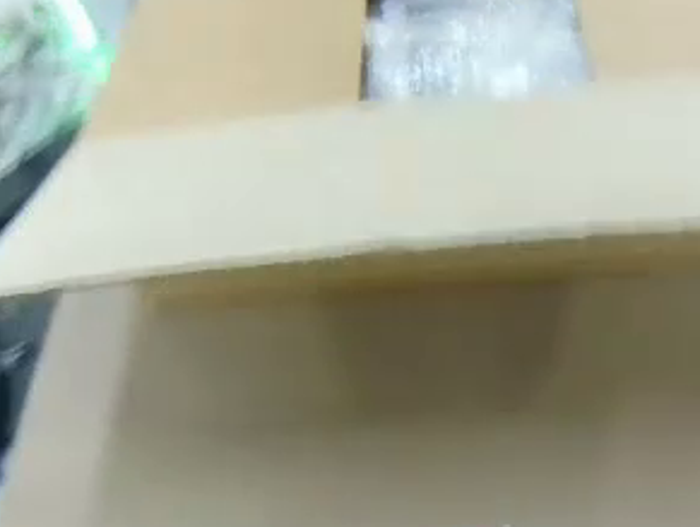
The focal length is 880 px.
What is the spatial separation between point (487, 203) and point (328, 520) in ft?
0.52

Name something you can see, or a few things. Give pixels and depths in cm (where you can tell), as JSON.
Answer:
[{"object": "wrap", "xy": [470, 8]}, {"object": "box", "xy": [482, 164], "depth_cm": 29.8}]

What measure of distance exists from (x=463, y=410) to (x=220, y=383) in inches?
4.79

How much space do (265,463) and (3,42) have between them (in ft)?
2.28

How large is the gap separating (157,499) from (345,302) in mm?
131

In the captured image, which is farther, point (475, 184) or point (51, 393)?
point (51, 393)

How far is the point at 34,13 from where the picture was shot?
2.815 ft

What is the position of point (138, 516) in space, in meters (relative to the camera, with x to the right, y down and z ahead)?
(-0.099, 0.113, 0.383)

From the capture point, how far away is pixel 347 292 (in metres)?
0.43

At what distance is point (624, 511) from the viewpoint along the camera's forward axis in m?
0.32

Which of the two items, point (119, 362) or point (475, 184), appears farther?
point (119, 362)

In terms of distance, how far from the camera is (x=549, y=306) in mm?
395

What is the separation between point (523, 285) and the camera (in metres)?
0.41

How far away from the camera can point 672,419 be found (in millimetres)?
341

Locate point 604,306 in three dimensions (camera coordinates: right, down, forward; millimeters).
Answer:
(115, 19, 387)

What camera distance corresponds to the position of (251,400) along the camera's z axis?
0.41 m

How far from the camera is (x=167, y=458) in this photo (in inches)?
15.76
